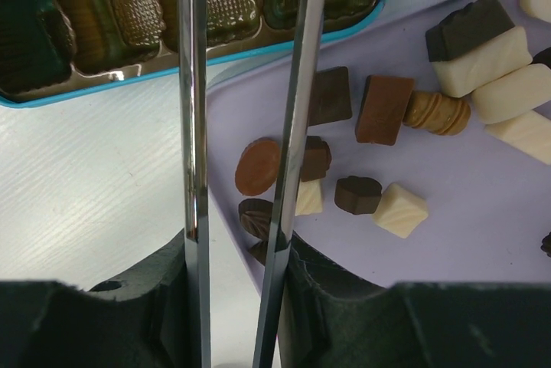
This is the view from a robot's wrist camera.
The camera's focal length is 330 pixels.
Query: Which is closer to the hand's fingertips, the chocolate located at <386, 95> or the lilac tray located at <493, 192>?
a) the chocolate
b) the lilac tray
Result: a
